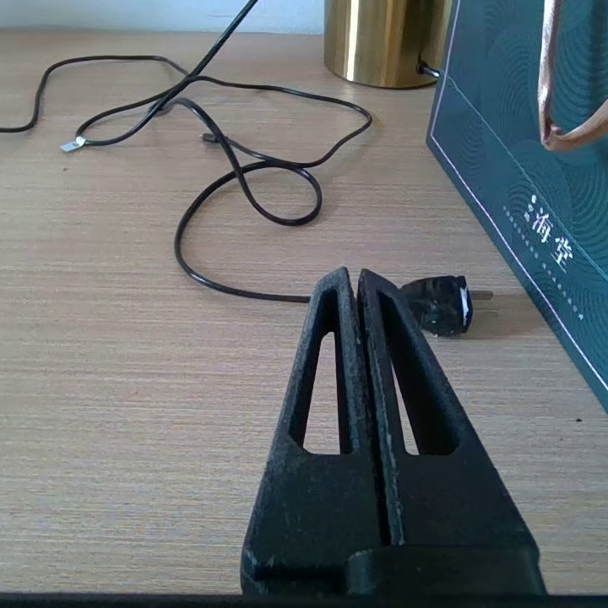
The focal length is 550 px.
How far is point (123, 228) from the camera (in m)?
0.333
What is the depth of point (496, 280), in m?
0.306
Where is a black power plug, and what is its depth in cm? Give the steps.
Location: (442, 305)
Endpoints: (442, 276), (457, 334)
Apparent size = sqrt((457 - 442)**2 + (334 - 276)**2) = 60 px
Real size ~ 3.0 cm
Distance = focal length * real size / apparent size = 550 * 3.0 / 60 = 27.5 cm
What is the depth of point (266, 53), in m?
0.497
